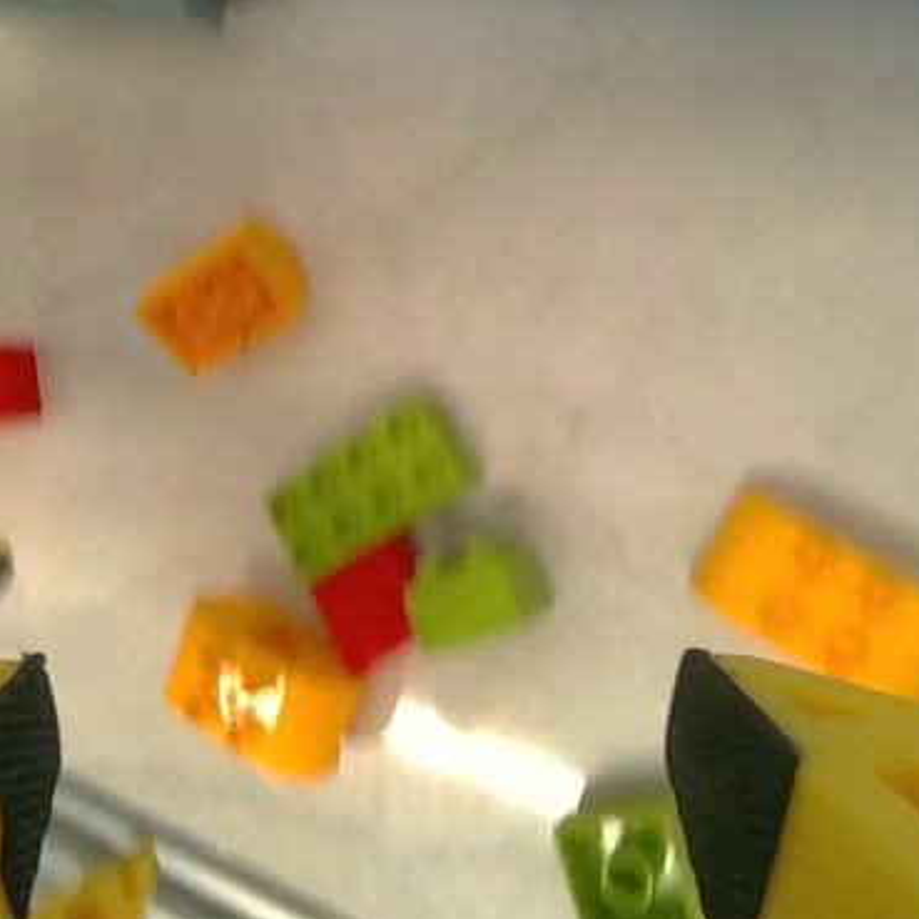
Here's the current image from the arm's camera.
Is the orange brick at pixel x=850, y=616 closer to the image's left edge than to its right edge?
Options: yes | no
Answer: no
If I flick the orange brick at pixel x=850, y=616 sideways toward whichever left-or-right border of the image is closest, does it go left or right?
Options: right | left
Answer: right
